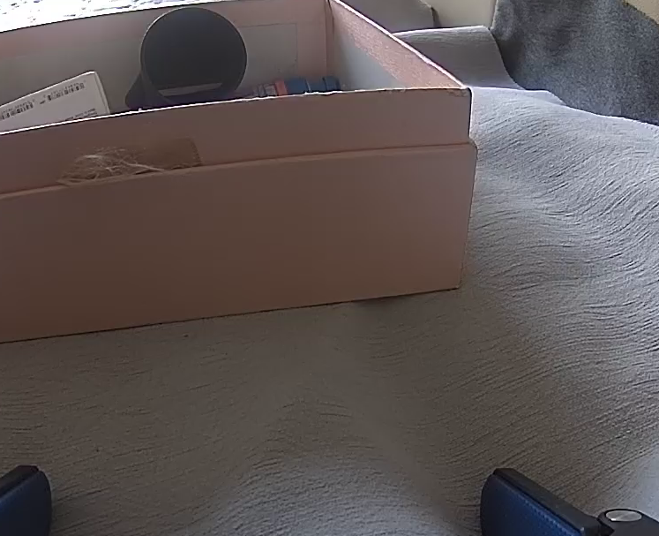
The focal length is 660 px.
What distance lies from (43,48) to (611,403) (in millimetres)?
316

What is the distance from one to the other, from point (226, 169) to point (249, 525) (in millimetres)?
94

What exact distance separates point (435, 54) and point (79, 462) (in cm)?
36.0

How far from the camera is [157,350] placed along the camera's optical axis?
185 millimetres

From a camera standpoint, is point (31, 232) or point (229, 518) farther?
point (31, 232)

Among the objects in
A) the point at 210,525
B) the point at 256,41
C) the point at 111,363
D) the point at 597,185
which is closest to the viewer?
the point at 210,525

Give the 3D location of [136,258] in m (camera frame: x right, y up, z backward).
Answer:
(-0.055, 0.003, -0.183)

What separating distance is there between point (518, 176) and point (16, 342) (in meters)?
0.209

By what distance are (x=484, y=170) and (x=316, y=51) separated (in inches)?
5.03

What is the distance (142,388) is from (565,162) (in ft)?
0.659

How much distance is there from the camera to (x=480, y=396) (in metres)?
0.169

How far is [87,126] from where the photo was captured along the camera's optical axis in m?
0.164

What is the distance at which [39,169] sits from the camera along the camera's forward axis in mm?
165

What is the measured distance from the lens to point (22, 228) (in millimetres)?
171

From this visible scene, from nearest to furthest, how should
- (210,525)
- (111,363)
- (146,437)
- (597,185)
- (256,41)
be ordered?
(210,525)
(146,437)
(111,363)
(597,185)
(256,41)

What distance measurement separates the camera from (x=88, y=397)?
166 millimetres

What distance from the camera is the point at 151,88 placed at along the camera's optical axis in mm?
277

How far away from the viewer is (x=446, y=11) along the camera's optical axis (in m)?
0.533

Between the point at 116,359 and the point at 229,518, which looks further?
the point at 116,359

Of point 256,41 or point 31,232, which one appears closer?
point 31,232

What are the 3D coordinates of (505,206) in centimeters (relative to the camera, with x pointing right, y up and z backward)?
(6.9, 2.5, -25.1)

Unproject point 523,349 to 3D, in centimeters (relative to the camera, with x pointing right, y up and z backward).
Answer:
(5.6, -2.3, -18.4)

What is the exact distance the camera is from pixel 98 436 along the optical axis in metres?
0.153
